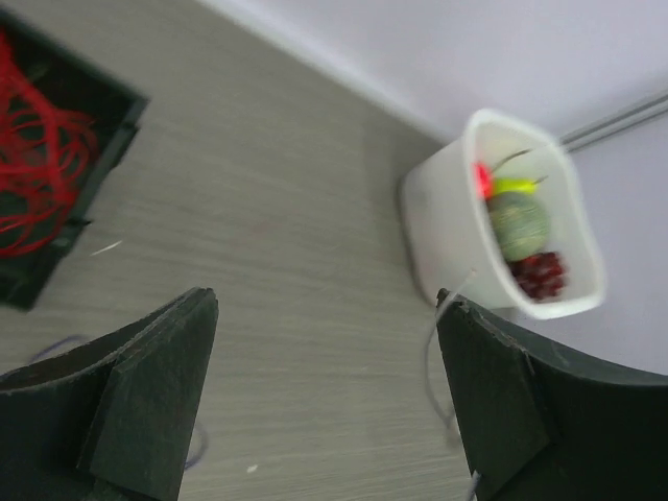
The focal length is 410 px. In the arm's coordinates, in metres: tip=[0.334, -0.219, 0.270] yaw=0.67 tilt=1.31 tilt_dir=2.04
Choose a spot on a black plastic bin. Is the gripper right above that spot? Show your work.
Black plastic bin: pixel (73, 84)
Spot straight below the gripper: (137, 363)
Offset right in the image ≈ -0.094 m
Offset up in the image ≈ 0.201 m
Image right, in the arm's axes = (cos(yaw), sin(yaw)) = (cos(0.67), sin(0.67)) = (0.784, 0.621)
Image up, in the arm's axes = (-sin(yaw), cos(yaw)) = (-0.621, 0.784)
Move = offset right × image right + offset up × image up = -0.094 × (0.784, 0.621) + 0.201 × (-0.621, 0.784) = (-0.199, 0.099) m
Target = tip + move = (0.334, -0.219) + (-0.199, 0.099) = (0.135, -0.120) m
Distance to move = √((-0.199)² + 0.099²) = 0.222 m
Lined up (within 0.02 m)? 0.222 ≥ 0.02, so no
